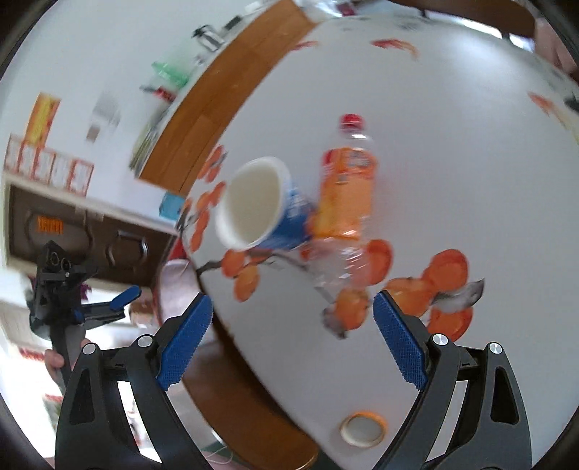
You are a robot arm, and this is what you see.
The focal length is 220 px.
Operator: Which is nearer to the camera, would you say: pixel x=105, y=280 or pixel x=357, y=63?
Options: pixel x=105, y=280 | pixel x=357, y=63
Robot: pixel x=357, y=63
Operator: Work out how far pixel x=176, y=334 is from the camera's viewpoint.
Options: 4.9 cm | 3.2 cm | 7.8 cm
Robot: 7.8 cm
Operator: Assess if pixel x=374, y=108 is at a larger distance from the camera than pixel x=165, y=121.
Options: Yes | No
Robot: No
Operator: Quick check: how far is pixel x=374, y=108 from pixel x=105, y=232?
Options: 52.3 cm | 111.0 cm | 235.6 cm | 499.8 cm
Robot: 235.6 cm
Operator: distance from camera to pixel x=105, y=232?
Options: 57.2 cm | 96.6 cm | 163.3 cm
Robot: 163.3 cm
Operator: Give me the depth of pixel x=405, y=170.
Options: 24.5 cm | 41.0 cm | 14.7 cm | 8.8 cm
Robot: 24.5 cm
